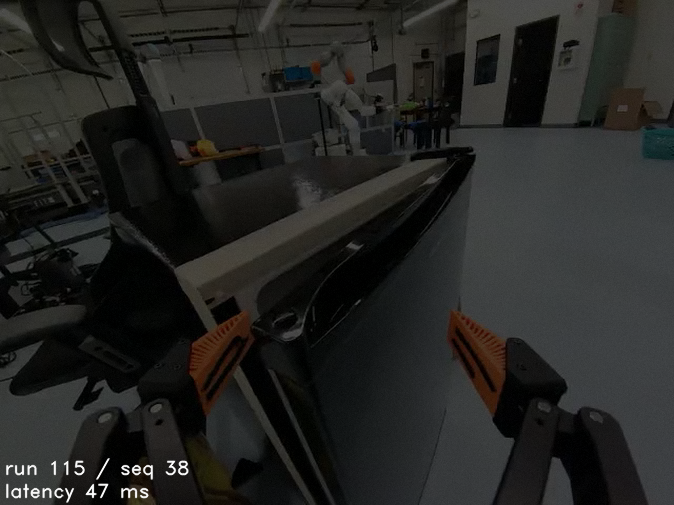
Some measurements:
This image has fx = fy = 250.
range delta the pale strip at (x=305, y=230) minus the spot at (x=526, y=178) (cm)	-257.9
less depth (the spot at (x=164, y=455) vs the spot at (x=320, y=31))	spot at (x=164, y=455)
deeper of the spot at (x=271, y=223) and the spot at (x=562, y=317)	spot at (x=562, y=317)
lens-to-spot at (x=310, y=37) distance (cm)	620.7
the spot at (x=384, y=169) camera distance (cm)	40.6
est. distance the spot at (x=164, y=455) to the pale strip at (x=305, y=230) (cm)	17.2
